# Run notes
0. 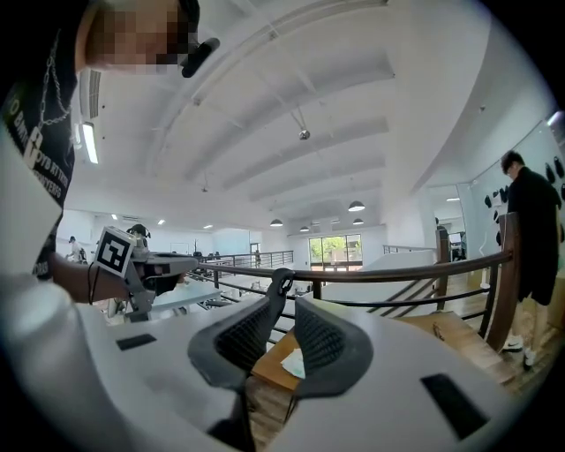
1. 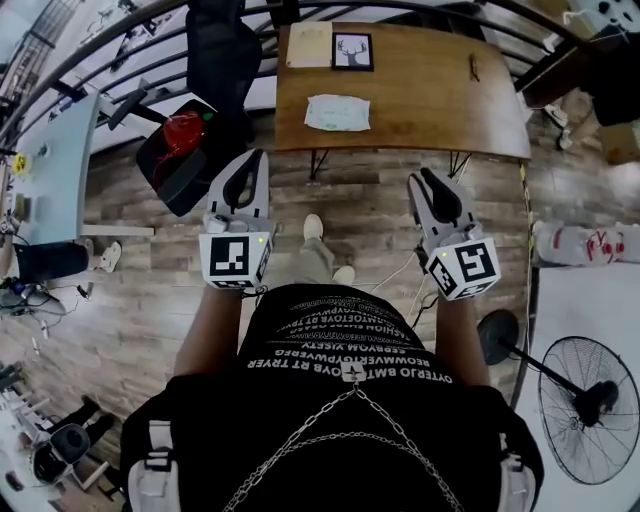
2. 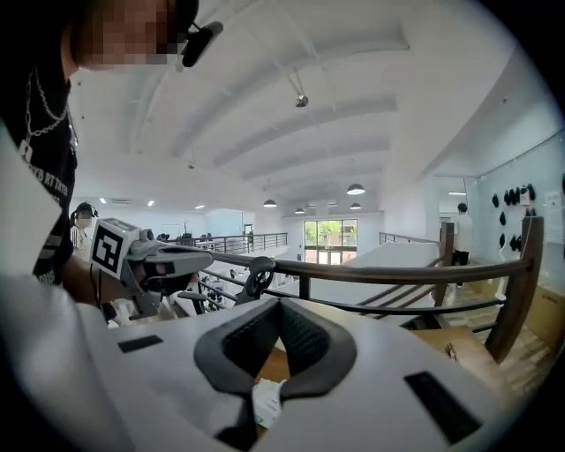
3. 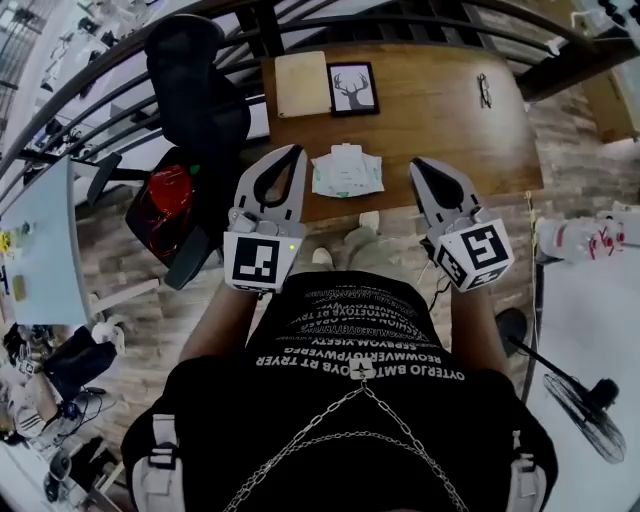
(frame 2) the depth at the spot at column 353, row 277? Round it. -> 59 cm.
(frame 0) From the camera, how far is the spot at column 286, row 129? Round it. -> 249 cm.
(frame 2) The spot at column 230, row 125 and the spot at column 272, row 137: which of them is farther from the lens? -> The spot at column 272, row 137.
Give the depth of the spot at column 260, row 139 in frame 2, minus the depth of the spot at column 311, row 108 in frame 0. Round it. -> 122 cm.
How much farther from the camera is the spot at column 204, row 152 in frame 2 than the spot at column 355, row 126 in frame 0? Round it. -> 107 cm.
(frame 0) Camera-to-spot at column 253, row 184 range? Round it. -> 478 cm.
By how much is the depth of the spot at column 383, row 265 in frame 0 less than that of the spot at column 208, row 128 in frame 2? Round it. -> 49 cm.
